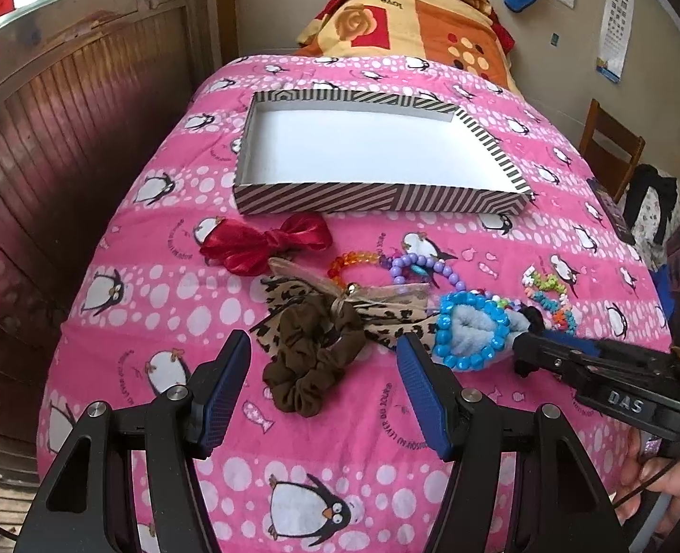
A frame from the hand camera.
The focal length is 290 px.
measured depth of the surface at (464, 133) = 39.5 cm
distance camera to the surface at (535, 92) = 71.0 cm
range to the surface at (292, 356) = 17.7 cm
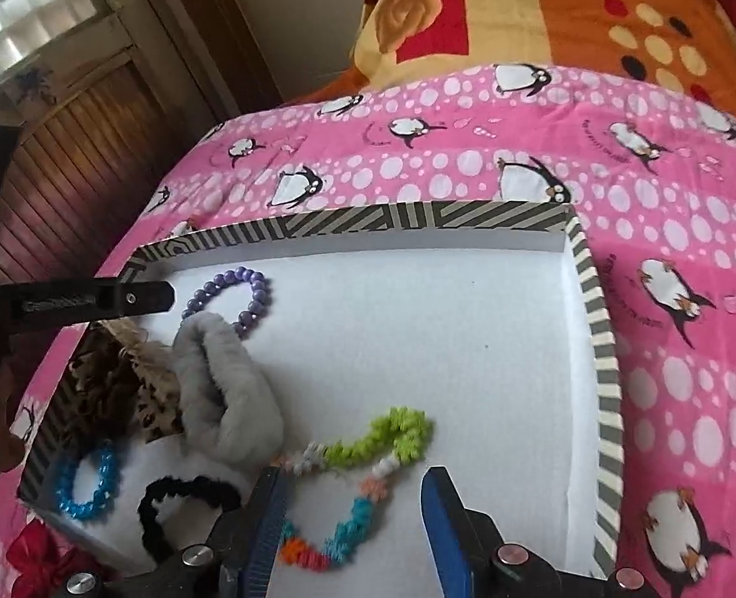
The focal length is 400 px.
measured depth of the surface at (55, 315) = 12.5 cm
distance camera to the surface at (472, 533) = 7.7 cm
range to the surface at (464, 328) = 20.9 cm
